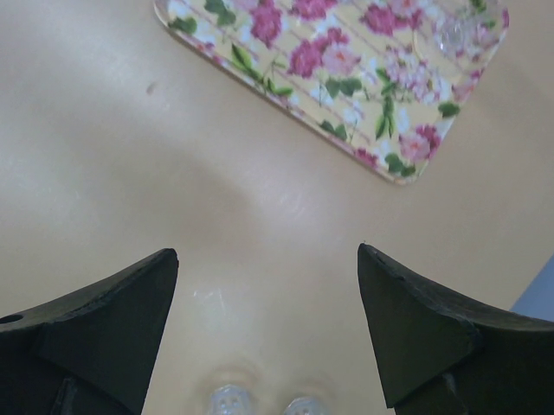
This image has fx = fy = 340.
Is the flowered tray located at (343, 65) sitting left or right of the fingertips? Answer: Right
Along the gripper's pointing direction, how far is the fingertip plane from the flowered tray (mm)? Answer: 237 mm
